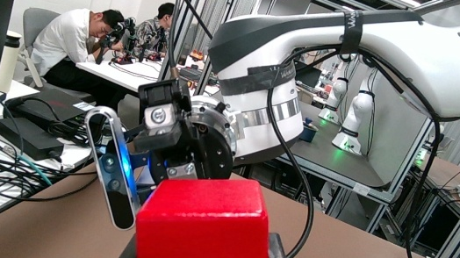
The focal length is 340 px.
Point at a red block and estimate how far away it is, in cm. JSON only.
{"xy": [202, 228], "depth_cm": 11.8}
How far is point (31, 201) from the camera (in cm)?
72.7
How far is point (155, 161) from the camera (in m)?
0.305
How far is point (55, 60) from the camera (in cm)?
235.8
